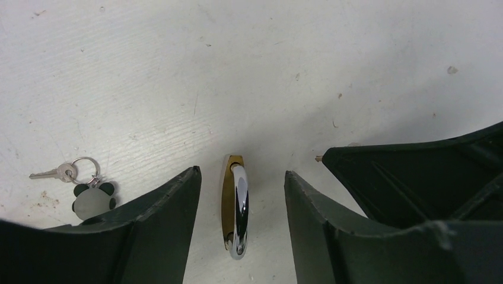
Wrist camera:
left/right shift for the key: Left: 14.5 cm.
